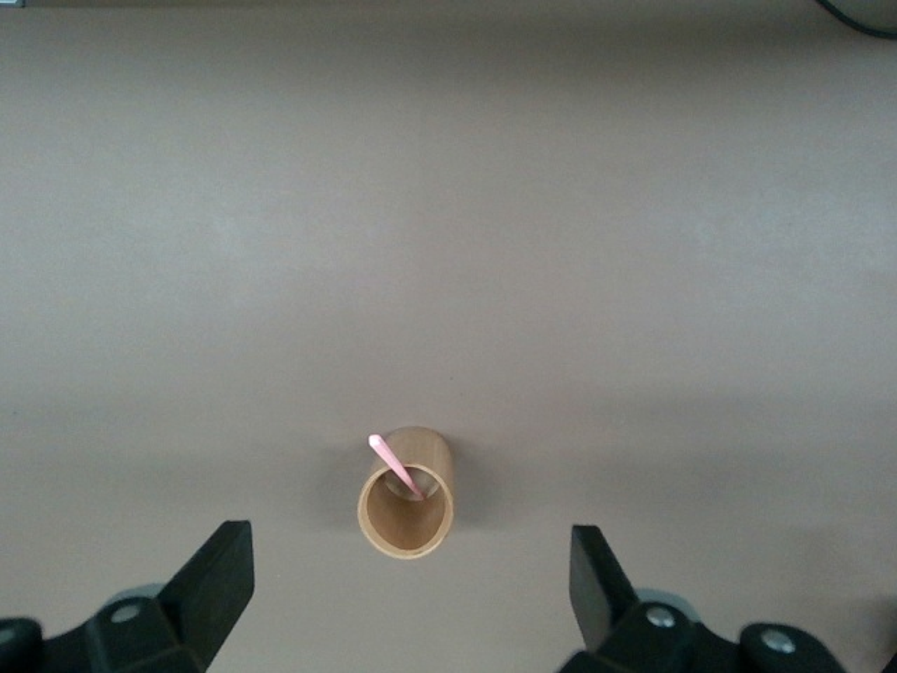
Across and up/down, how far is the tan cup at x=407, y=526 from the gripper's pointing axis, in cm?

2.8 cm left, 15.3 cm down

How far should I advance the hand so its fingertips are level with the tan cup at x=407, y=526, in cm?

32.3 cm

